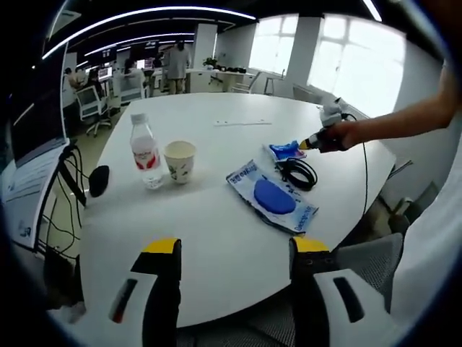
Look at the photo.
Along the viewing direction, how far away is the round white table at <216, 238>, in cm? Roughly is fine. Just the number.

26

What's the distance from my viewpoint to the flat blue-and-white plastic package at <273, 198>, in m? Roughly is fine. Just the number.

0.33

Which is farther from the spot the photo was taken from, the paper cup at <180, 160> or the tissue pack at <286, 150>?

tissue pack

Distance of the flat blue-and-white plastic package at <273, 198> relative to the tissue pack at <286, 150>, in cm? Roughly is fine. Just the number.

21

